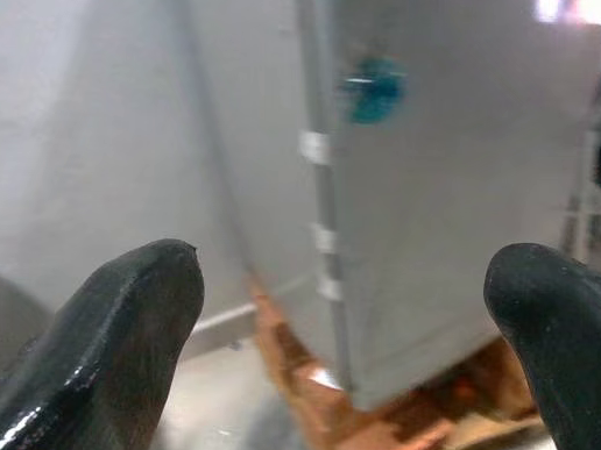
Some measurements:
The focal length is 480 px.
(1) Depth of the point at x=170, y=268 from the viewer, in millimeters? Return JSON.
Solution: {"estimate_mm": 86}
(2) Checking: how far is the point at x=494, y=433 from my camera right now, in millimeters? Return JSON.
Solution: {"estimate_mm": 804}
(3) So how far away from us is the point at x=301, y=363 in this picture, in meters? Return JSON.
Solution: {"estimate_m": 0.866}
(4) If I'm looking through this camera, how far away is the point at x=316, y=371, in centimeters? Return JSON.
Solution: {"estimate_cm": 78.8}
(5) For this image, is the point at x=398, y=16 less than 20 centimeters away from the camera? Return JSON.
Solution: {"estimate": false}
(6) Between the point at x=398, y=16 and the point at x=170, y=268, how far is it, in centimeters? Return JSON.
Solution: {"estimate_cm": 40.7}
